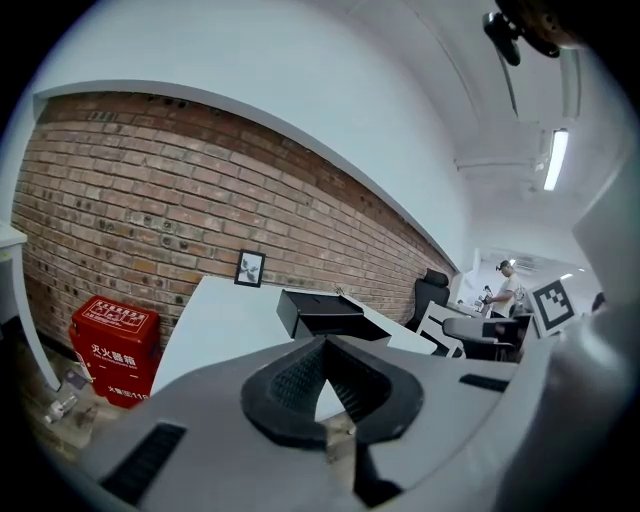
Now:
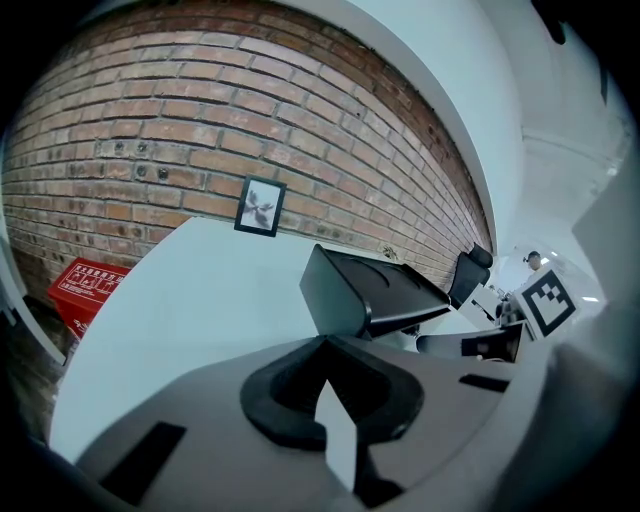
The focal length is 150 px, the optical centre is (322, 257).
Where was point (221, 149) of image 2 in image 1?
[224, 233]
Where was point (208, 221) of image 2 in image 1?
[216, 278]
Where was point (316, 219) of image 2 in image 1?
[286, 274]
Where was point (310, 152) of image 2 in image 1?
[279, 233]
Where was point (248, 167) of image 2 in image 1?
[241, 244]
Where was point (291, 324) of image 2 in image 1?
[273, 326]
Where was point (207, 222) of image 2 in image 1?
[216, 279]
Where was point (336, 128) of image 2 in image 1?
[293, 215]
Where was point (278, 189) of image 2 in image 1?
[260, 257]
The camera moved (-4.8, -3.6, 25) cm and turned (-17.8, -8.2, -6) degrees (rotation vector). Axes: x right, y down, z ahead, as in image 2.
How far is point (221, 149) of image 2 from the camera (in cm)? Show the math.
Match in image 1: (224, 233)
Lens distortion: too large to triangulate
Depth by eye ~ 28.7 cm
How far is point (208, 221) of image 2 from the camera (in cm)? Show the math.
Match in image 1: (216, 278)
Lens distortion: too large to triangulate
Depth by eye ~ 33.9 cm
